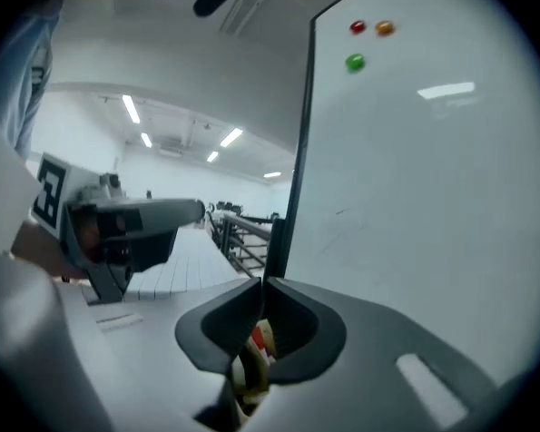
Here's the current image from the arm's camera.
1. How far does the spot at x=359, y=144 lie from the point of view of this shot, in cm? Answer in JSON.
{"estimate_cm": 11.8}
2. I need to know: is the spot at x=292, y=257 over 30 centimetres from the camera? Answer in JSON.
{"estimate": false}
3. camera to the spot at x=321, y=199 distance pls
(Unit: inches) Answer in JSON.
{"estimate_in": 6.2}
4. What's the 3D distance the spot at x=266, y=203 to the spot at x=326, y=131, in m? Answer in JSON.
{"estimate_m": 5.377}
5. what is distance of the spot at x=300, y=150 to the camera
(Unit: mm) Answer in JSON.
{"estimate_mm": 195}
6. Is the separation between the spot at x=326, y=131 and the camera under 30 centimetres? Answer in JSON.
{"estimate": true}
